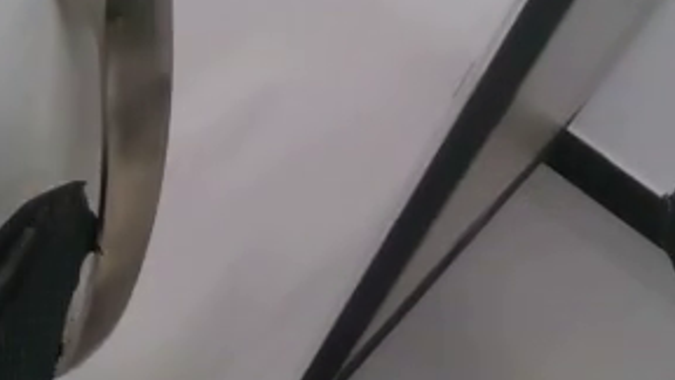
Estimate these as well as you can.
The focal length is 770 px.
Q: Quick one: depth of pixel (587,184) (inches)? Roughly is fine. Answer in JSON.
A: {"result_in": 43}
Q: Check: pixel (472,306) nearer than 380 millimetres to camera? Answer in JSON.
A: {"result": false}
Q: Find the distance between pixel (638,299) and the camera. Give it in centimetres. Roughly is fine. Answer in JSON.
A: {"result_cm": 100}
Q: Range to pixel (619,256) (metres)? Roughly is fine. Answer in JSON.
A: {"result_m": 1.04}
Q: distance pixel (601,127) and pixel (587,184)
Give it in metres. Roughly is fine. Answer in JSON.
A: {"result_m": 0.08}
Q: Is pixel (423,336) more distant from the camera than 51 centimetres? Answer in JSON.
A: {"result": true}
